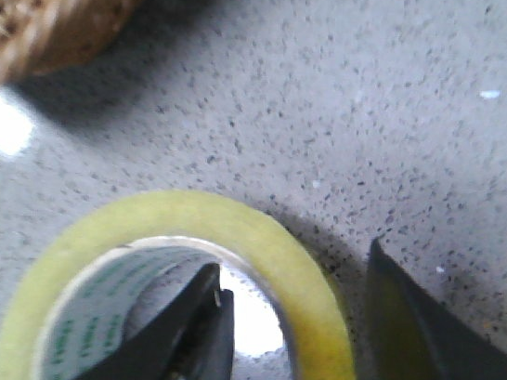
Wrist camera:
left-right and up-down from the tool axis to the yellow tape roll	Left 1.0 in, up 0.3 in
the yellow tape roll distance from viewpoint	5.5 in
